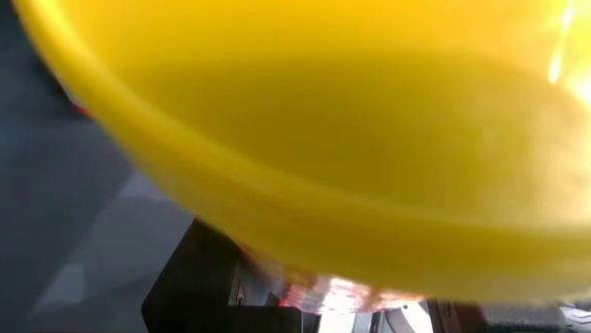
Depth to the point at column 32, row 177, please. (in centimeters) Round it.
24 cm

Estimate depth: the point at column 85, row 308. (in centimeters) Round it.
21 cm

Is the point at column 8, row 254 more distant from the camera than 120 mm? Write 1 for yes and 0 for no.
1

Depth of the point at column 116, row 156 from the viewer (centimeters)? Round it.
26 cm

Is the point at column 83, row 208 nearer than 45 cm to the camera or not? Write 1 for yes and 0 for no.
1

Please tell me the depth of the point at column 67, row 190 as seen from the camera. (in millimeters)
239 mm

